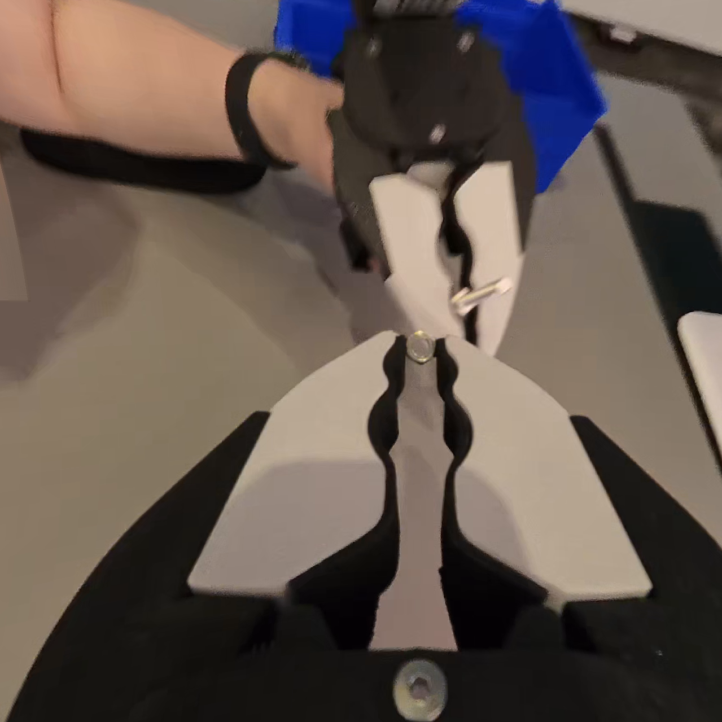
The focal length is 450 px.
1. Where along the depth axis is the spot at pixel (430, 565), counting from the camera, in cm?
~27.9 cm
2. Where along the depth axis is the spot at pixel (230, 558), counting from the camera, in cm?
~6.8 cm
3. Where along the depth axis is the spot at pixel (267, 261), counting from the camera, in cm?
~38.7 cm
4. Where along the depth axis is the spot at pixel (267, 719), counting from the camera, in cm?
~4.7 cm
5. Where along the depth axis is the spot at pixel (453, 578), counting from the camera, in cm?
~7.2 cm
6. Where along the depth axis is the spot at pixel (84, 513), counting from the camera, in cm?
~27.9 cm
